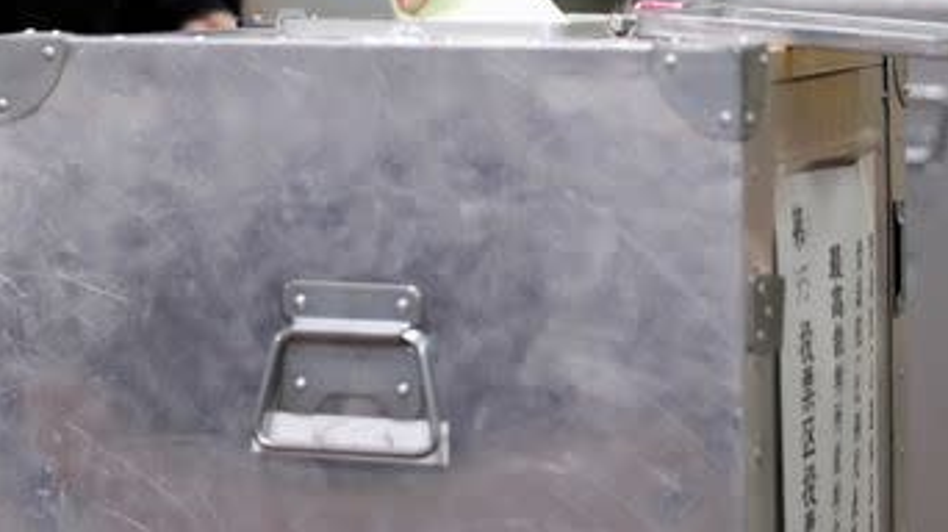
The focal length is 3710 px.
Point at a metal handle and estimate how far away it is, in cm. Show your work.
Position in the image: (356, 369)
Endpoints: (295, 284), (403, 464)
Size in the image = sqrt((403 - 295)^2 + (464 - 284)^2) = 210 px
True size ≈ 9.6 cm
Distance = focal length * true size / size in the image = 3710 * 9.6 / 210 = 169.6 cm
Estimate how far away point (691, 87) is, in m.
1.632
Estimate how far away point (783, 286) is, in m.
1.678
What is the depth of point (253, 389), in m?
1.703
